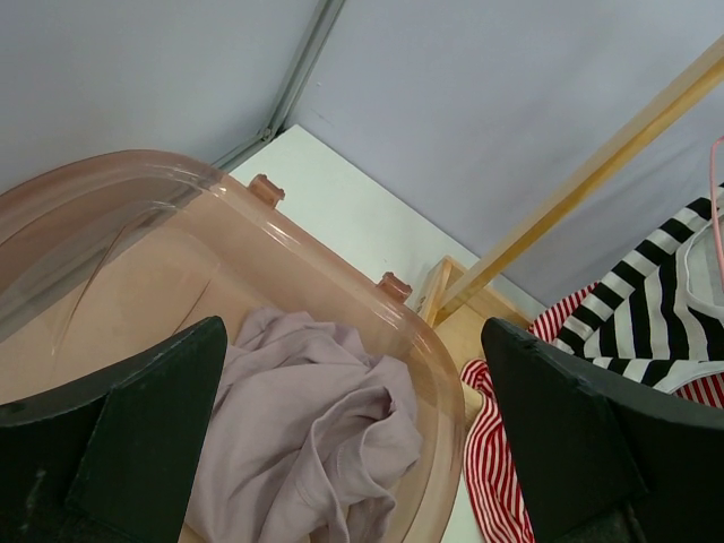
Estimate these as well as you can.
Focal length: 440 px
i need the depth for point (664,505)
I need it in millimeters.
64
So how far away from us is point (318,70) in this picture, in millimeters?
750
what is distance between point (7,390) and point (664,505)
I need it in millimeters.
435
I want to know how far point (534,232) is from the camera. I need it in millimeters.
499
